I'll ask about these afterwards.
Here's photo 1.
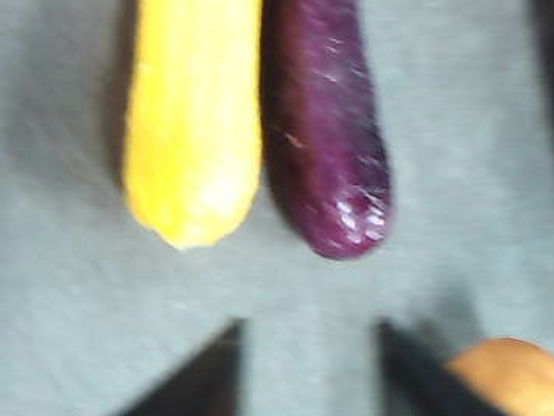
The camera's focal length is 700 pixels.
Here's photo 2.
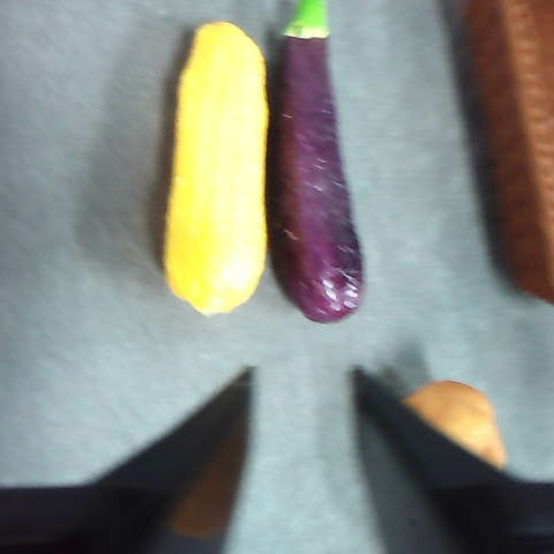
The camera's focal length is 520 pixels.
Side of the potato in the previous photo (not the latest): right.
